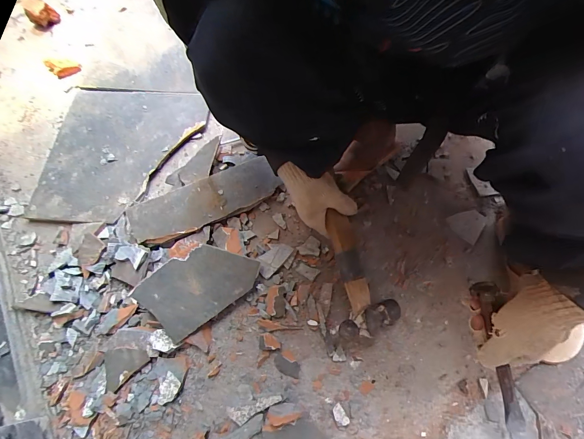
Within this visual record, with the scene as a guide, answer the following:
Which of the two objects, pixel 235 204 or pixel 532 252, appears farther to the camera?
pixel 235 204

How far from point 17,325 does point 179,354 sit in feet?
0.794

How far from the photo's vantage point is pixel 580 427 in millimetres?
418

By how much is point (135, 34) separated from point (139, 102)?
0.613ft

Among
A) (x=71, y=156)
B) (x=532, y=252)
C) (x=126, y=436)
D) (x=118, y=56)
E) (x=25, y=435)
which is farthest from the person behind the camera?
(x=118, y=56)

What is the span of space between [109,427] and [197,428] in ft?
0.392

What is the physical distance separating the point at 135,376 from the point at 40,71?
677 millimetres

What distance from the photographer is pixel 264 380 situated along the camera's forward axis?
1.539 feet

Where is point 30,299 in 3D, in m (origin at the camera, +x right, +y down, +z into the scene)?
(-0.395, 0.121, 0.480)

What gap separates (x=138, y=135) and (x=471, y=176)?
635mm

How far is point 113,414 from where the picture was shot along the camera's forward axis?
442 mm

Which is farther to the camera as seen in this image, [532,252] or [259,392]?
[259,392]

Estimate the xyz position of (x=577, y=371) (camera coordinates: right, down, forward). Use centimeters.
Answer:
(39.8, 21.1, 44.3)

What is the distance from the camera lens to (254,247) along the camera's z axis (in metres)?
0.547

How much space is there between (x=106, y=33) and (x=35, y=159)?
1.152 ft

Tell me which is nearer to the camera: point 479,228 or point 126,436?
point 126,436

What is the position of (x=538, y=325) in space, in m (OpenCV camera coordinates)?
(0.239, 0.102, 0.308)

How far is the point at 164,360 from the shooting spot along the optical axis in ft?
1.541

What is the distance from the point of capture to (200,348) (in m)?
0.483

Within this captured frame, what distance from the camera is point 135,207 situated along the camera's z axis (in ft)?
1.767

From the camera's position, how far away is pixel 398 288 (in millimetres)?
514

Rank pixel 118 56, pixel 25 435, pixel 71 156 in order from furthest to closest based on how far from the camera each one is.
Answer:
1. pixel 118 56
2. pixel 71 156
3. pixel 25 435

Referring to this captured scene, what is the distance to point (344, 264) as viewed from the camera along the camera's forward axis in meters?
0.451
